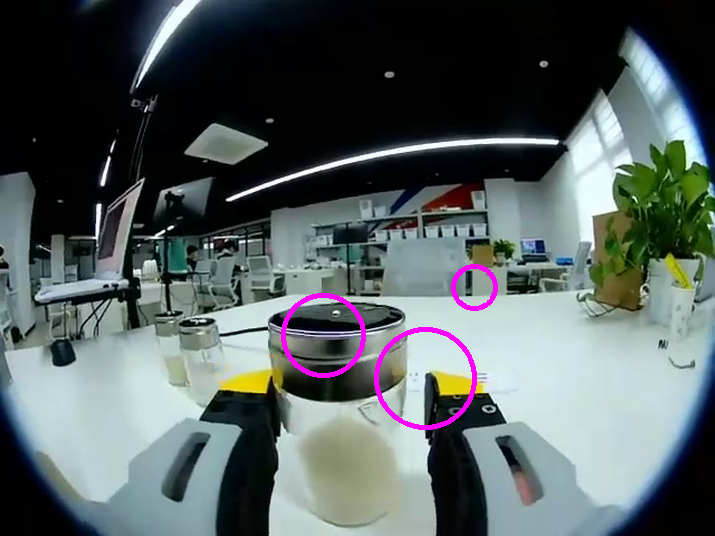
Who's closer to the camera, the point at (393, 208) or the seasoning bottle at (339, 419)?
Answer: The seasoning bottle at (339, 419)
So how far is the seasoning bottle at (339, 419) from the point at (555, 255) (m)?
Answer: 4.80 m
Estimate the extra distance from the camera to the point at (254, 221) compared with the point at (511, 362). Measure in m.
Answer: 4.89 m
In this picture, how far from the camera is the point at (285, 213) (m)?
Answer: 5.21 m
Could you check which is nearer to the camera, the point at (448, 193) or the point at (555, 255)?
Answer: The point at (555, 255)
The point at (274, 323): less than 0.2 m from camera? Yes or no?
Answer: Yes
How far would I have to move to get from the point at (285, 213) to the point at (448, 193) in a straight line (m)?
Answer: 3.69 m
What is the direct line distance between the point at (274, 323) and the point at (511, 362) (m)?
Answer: 0.30 m
